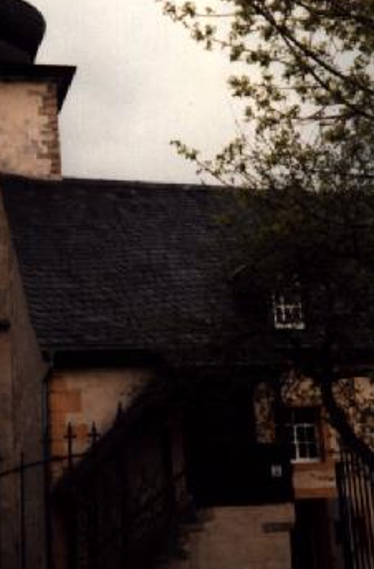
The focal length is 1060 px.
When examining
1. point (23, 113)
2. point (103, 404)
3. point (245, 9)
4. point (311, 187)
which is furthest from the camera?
point (23, 113)

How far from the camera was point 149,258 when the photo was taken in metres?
22.6

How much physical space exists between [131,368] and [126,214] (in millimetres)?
5904

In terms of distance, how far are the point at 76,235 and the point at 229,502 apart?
7599 mm

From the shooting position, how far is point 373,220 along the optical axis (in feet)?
26.7

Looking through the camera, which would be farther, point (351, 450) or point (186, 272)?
point (186, 272)

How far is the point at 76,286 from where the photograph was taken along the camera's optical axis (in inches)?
827

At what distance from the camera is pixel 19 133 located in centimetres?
2488

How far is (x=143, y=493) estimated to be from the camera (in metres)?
17.2

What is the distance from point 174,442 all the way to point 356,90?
11.9 meters

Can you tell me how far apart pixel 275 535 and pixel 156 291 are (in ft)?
18.7

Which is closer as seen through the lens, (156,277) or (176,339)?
(176,339)

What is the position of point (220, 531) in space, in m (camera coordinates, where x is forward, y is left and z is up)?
(17.45, -0.54, -3.97)

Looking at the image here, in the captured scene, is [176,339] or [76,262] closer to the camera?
[176,339]

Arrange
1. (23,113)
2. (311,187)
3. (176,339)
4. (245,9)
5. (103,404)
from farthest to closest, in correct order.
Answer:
(23,113), (103,404), (176,339), (311,187), (245,9)

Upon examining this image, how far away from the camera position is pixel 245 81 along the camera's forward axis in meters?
8.34

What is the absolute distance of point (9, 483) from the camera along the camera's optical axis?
852 inches

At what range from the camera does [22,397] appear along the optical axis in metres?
21.5

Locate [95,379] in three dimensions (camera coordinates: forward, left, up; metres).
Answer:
(19.23, 1.66, -1.71)

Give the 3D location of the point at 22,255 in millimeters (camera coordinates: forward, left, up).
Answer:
(21637, 3376, 591)

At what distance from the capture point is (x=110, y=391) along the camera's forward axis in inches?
758

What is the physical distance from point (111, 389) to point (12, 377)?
4043 millimetres

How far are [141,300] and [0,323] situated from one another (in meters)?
3.71
